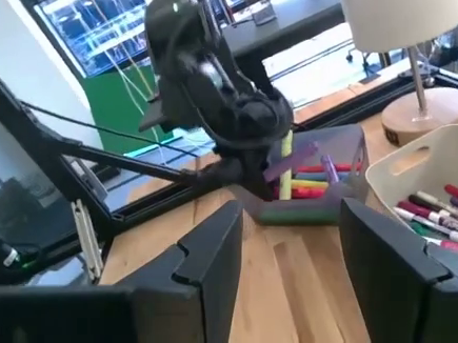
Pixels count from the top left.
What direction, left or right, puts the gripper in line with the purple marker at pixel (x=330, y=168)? Right.
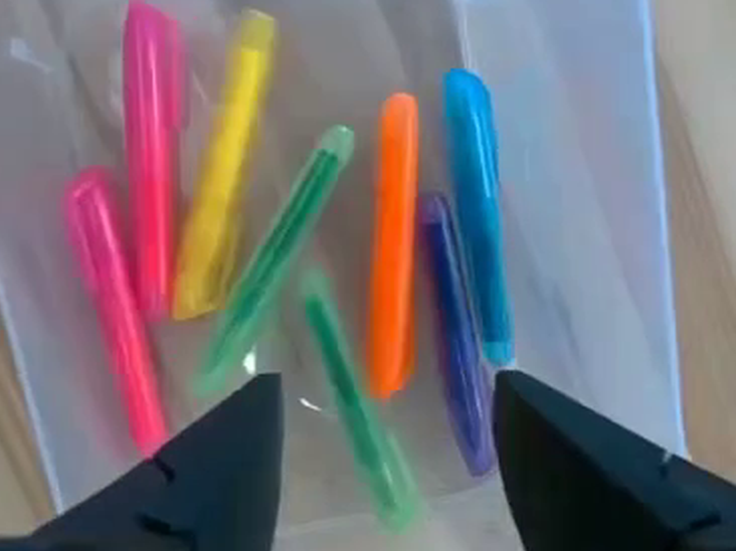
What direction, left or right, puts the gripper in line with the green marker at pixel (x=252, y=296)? Left.
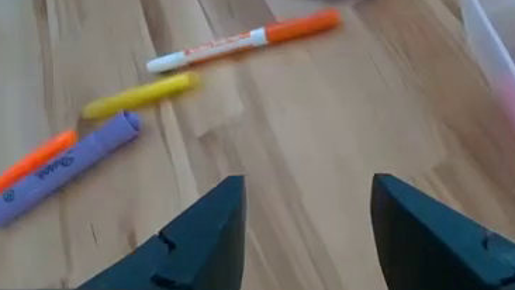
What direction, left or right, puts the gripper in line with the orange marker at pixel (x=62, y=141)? Left.
